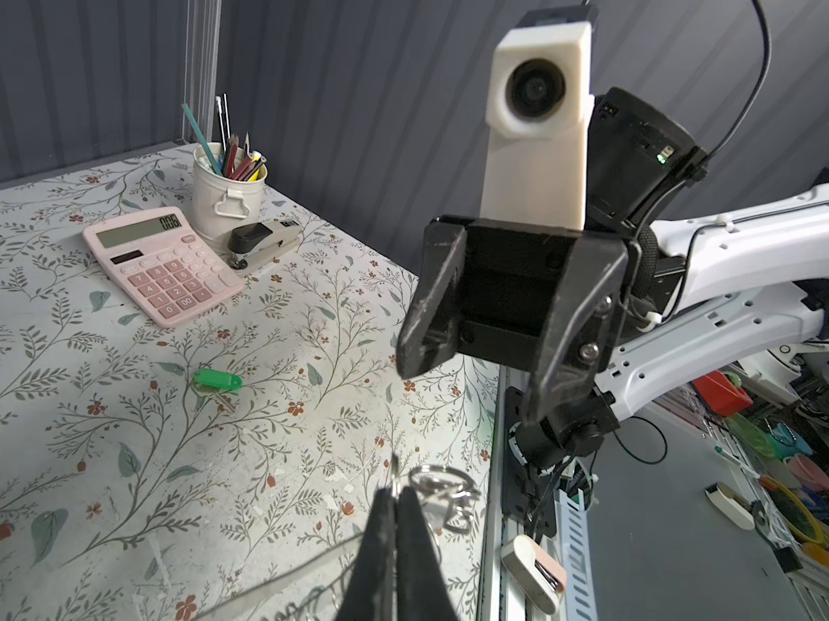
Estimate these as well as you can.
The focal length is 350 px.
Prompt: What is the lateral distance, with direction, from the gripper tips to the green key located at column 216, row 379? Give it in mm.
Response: left 187

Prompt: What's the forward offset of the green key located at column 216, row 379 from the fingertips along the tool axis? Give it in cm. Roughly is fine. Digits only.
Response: 25

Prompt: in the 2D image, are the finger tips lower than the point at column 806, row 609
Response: no

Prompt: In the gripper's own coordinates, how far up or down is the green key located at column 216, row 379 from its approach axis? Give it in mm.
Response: down 149

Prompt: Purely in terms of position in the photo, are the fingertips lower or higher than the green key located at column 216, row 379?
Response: lower

